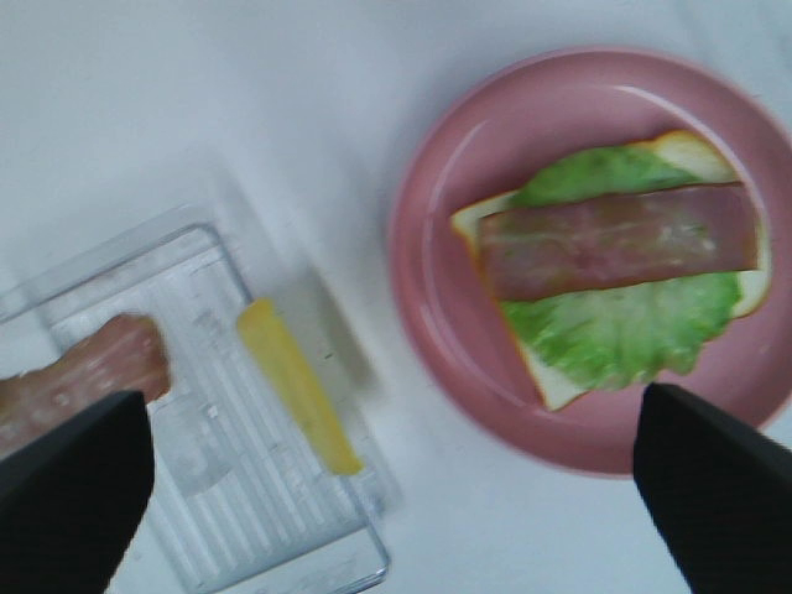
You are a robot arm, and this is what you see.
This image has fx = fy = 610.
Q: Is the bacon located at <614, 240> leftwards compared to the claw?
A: nope
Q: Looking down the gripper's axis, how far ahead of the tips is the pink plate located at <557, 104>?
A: about 21.8 centimetres
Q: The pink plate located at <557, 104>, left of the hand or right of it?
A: right
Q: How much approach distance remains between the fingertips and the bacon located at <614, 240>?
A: about 16.8 centimetres
